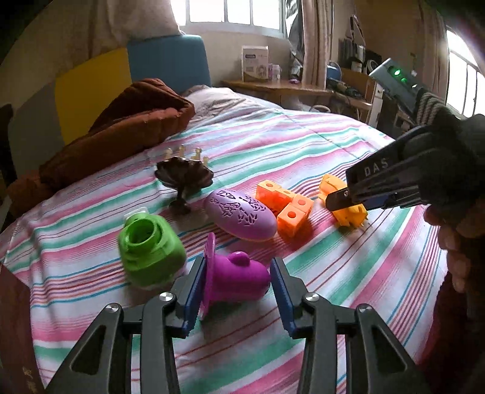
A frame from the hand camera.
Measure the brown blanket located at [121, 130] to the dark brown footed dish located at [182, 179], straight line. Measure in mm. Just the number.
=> 198
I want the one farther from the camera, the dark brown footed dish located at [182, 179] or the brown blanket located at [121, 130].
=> brown blanket
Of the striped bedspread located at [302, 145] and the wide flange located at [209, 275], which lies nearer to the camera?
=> wide flange
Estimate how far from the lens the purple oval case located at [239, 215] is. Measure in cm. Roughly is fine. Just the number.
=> 15
